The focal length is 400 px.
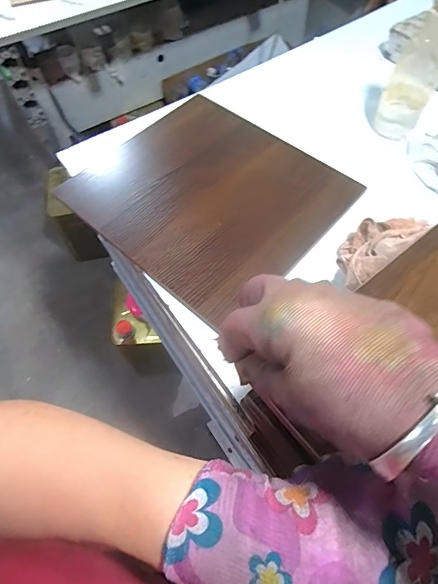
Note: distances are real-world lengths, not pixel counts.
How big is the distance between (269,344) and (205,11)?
196.7cm

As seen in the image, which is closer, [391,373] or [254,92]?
[391,373]

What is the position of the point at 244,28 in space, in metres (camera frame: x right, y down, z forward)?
(0.111, -1.148, 1.714)

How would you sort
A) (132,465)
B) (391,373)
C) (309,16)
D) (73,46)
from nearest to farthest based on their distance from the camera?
(391,373) → (132,465) → (73,46) → (309,16)

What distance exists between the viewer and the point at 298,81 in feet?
2.633

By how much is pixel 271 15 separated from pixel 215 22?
25.5 cm

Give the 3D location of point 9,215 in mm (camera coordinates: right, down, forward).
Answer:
(-1089, -402, 2086)

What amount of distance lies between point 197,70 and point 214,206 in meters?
1.431

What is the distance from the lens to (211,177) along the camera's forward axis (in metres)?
0.671

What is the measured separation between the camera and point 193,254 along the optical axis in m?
0.588

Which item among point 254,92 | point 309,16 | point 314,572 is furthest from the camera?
point 309,16

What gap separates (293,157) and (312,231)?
0.161m

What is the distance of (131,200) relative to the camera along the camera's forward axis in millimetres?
645

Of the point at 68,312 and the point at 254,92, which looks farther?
the point at 68,312

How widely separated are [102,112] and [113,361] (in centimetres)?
101.4

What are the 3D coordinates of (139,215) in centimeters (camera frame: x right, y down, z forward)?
(-12.6, -12.2, 63.1)

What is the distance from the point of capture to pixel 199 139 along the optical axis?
0.717 m

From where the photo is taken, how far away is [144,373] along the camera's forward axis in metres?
1.488

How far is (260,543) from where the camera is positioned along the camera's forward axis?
0.629 feet

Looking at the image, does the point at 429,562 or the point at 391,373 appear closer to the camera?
the point at 391,373

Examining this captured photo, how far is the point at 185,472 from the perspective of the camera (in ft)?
0.722

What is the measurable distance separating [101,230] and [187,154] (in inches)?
8.05

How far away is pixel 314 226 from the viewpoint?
24.42 inches
